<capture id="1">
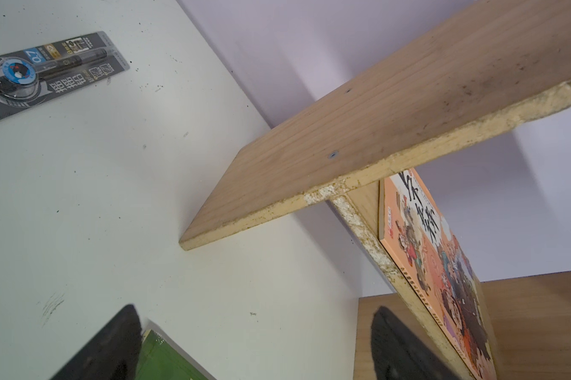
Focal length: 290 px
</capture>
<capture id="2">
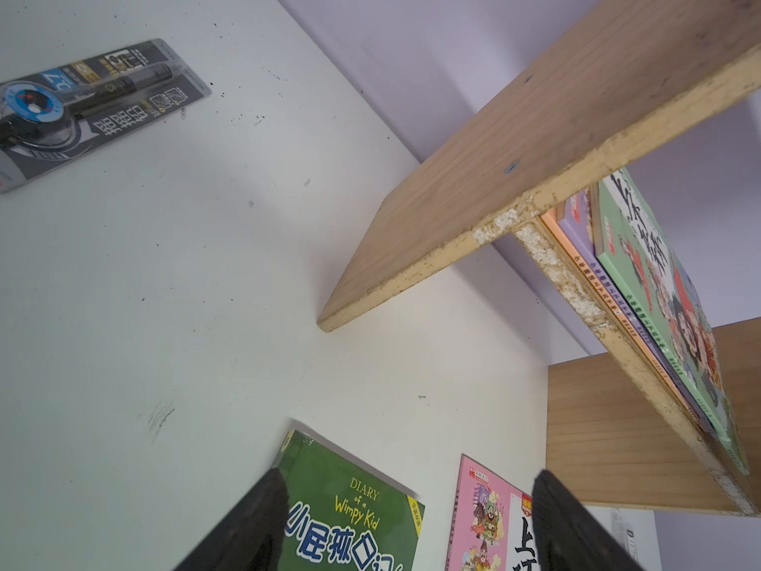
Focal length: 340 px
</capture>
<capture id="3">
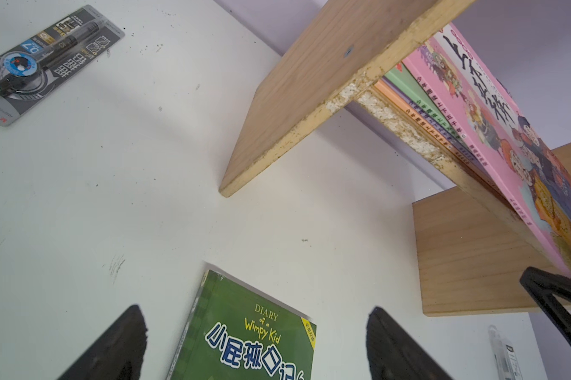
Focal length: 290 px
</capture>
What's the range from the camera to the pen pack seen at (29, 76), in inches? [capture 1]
Approximately 11.0 inches.
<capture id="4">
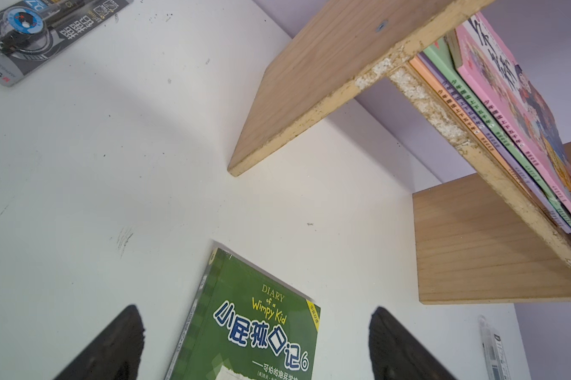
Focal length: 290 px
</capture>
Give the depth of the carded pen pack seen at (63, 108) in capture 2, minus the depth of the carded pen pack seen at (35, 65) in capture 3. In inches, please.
-2.4 inches.
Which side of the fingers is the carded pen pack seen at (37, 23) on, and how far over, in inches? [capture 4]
8.0 inches to the left.
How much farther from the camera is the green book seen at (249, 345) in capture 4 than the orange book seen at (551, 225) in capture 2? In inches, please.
3.9 inches.
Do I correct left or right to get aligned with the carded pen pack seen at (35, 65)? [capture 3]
Left.
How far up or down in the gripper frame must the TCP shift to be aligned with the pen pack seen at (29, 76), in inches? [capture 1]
1.1 inches up.
